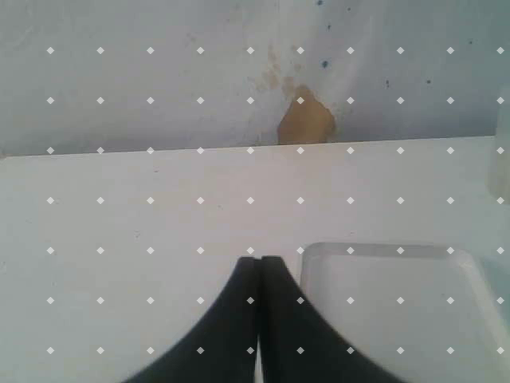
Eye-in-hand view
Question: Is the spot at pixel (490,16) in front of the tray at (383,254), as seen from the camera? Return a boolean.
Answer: false

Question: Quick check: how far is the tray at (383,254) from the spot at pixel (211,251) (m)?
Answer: 0.185

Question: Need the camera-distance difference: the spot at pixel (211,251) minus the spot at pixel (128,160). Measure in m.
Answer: -0.213

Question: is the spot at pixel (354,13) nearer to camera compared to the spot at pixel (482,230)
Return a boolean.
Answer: false

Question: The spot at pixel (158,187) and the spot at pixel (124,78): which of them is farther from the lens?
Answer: spot at pixel (124,78)

